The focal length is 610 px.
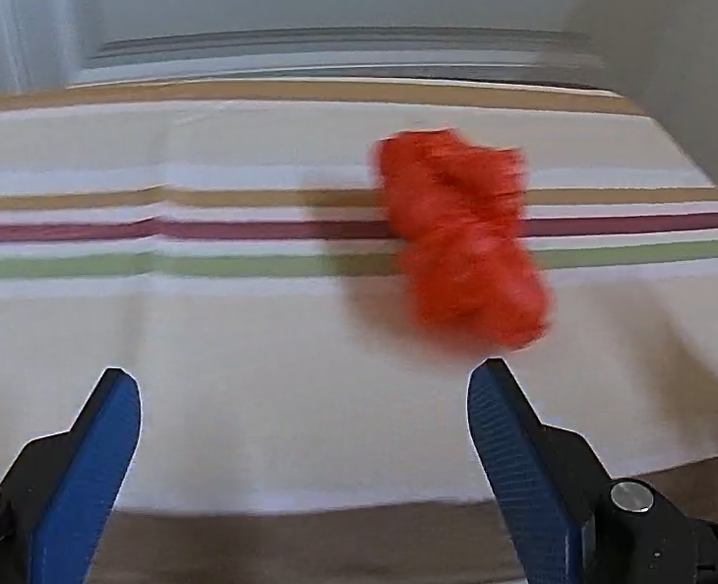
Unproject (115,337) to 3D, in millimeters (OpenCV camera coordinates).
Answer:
(-83, 17, 195)

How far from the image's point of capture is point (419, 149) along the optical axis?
219mm

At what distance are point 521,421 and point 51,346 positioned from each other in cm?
16.0

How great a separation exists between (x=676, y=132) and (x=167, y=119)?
0.69 meters

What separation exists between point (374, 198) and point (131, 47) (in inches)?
17.50

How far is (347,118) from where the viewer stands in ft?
0.98

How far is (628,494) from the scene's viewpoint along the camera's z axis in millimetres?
79

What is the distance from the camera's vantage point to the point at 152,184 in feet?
0.82

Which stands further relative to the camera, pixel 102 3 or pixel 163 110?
pixel 102 3

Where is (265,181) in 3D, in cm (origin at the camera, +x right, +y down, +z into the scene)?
(-4.1, -4.8, 25.9)

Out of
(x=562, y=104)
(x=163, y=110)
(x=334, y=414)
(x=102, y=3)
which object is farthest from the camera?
(x=102, y=3)

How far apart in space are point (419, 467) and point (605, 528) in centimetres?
10.2

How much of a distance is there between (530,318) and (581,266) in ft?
0.21

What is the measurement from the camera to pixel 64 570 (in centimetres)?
7.2

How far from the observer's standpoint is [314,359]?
19.9 cm

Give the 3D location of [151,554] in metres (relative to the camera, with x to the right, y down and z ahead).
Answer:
(-0.054, 0.073, 0.147)

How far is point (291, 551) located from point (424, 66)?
2.035 feet

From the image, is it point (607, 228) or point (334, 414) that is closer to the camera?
point (334, 414)

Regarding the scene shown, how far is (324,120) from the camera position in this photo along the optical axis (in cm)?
29.6

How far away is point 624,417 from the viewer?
0.19 meters

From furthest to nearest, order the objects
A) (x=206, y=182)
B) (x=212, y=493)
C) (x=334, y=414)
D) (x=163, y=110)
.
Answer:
(x=163, y=110)
(x=206, y=182)
(x=334, y=414)
(x=212, y=493)

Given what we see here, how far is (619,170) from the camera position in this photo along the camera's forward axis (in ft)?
0.96

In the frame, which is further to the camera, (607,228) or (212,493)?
(607,228)
